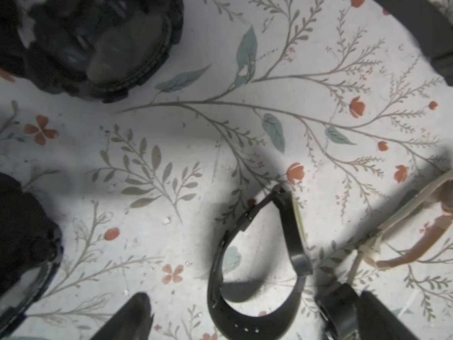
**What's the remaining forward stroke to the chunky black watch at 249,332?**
2.4 centimetres

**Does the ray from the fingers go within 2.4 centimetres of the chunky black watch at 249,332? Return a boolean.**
False

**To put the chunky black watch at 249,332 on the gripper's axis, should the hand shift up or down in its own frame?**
Down

